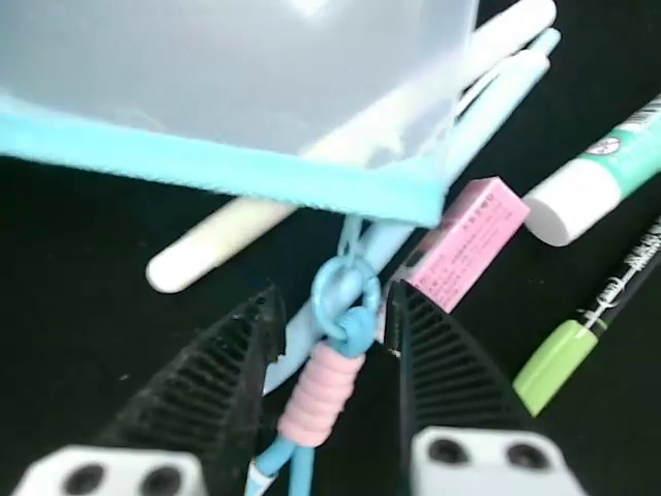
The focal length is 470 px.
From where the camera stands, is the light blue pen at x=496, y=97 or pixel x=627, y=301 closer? light blue pen at x=496, y=97
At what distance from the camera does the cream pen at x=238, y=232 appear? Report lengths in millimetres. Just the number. 132
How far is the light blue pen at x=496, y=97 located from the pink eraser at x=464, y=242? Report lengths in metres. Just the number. 0.049
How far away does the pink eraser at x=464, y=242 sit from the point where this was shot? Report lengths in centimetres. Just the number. 14.1
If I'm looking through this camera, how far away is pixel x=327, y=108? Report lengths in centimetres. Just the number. 14.7
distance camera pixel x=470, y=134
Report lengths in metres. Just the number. 0.149
